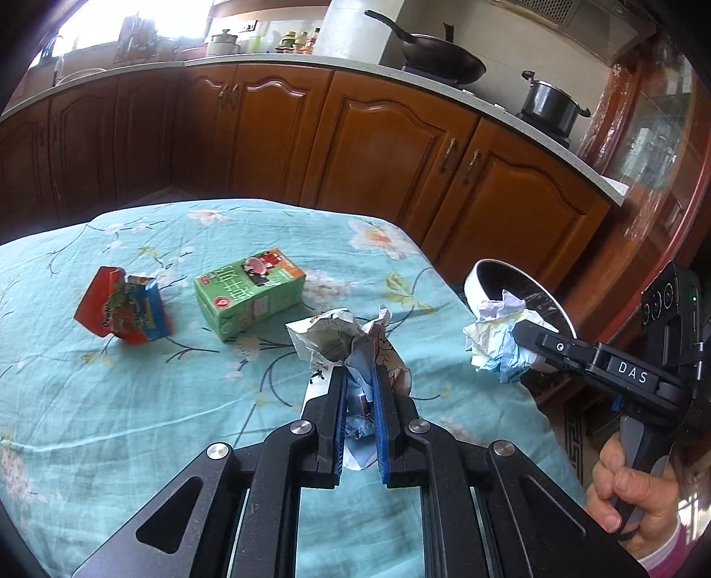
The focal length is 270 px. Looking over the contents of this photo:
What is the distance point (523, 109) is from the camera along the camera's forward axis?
63.4 centimetres

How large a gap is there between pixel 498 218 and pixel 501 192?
7.6 cm

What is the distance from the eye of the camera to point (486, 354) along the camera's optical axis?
18.7 centimetres

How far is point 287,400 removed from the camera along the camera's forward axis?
175 mm

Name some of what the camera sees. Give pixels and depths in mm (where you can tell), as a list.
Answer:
- crumpled wrapper wad (342, 340): 128 mm
- red Ovaltine packet (121, 308)
- teal floral tablecloth (133, 400): 132 mm
- pot (551, 106): 550 mm
- green carton (249, 291): 196 mm

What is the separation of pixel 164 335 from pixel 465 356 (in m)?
0.266

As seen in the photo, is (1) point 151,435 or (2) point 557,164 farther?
(2) point 557,164

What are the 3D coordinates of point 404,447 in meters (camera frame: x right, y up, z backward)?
(0.014, -0.043, -0.074)

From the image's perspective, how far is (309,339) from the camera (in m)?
0.128

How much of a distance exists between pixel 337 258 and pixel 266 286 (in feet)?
0.408

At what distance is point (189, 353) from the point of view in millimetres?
175

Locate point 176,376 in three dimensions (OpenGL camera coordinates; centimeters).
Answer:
(-13.0, -5.1, -15.8)

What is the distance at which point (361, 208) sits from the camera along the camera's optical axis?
2.769 ft

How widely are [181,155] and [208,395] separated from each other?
4.692 ft

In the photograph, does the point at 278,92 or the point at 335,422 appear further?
the point at 278,92

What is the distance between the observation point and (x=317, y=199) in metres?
0.888

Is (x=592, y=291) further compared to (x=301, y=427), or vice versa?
(x=592, y=291)

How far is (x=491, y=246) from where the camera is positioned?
0.734m
